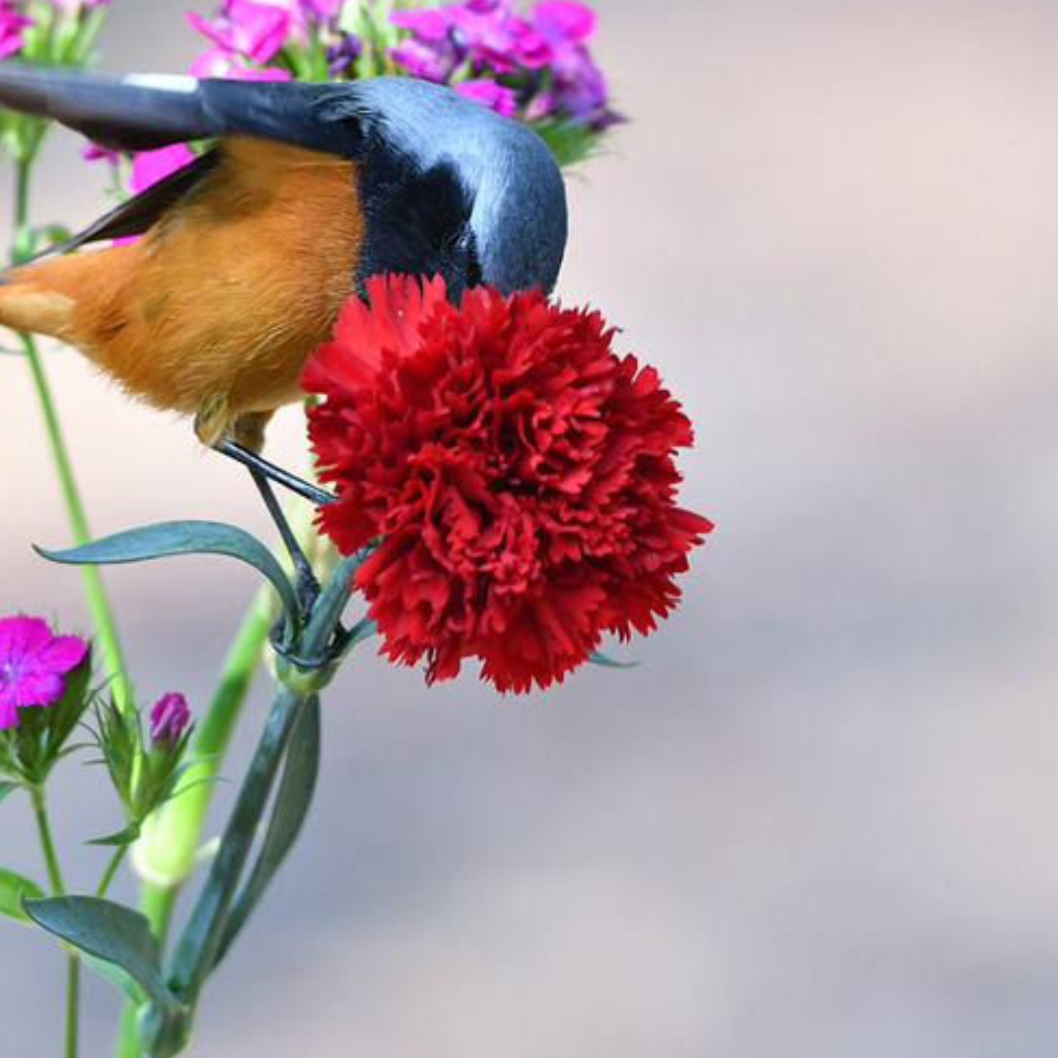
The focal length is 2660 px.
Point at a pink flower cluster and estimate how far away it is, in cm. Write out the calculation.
Pixel: (421, 46)
Edges: (187, 16), (599, 68)
Apparent span = √((599 − 187)² + (68 − 16)²) = 415 px
Actual span ≈ 7.1 cm
Depth = focal length × actual span / apparent span = 2660 × 7.1 / 415 = 45.5 cm
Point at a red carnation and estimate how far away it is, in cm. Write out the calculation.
Pixel: (499, 480)
Edges: (369, 280), (621, 636)
Apparent span = √((621 − 369)² + (636 − 280)²) = 436 px
Actual span ≈ 5.6 cm
Depth = focal length × actual span / apparent span = 2660 × 5.6 / 436 = 34.2 cm
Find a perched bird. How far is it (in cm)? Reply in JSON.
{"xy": [243, 226], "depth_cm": 42.6}
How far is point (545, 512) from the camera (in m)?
0.343
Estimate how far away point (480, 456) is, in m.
0.343
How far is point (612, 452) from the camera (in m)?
0.348
